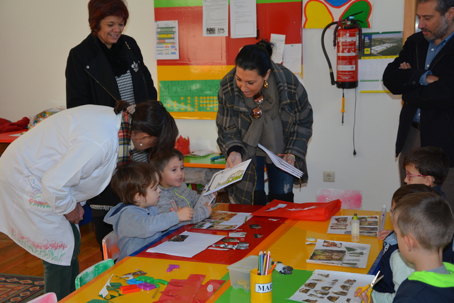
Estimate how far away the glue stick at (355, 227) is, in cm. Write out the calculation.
Endpoints: (355, 213), (355, 241)
Physical size ≈ 12.3 cm
Apparent size = 241 - 213 = 28 px
Focal length ≈ 410 px
Depth = focal length × physical size / apparent size = 410 × 12.3 / 28 = 180.1 cm
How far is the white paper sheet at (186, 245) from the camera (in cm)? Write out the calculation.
Endpoints: (146, 251), (225, 236)
Physical size ≈ 35.6 cm
Apparent size = √((225 - 146)² + (251 - 236)²) = 80 px
Depth = focal length × physical size / apparent size = 410 × 35.6 / 80 = 182.4 cm
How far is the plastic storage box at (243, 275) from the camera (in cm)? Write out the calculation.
Endpoints: (248, 255), (248, 290)
Physical size ≈ 11.8 cm
Apparent size = 290 - 255 = 35 px
Depth = focal length × physical size / apparent size = 410 × 11.8 / 35 = 138.2 cm
